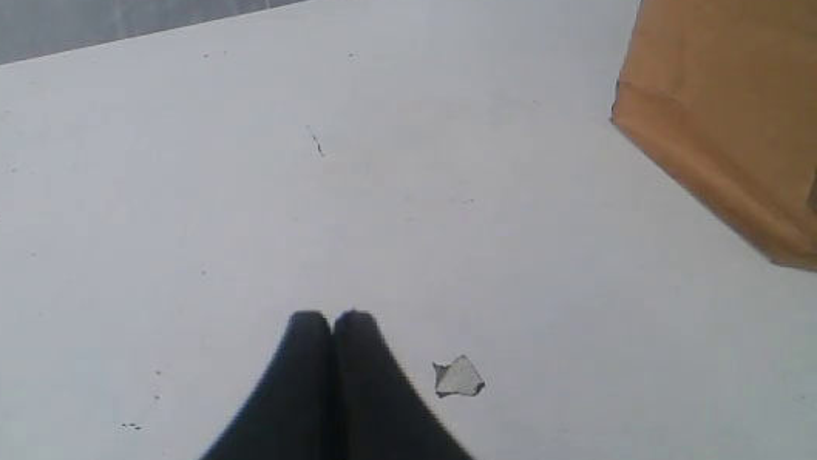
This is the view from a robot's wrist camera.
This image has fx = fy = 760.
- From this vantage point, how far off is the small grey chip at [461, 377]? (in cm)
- 33 cm.
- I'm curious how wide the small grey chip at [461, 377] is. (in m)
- The small grey chip at [461, 377]: about 0.02 m.
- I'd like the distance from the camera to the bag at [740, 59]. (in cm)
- The depth is 34 cm.
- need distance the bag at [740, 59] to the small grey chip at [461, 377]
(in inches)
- ~7 in
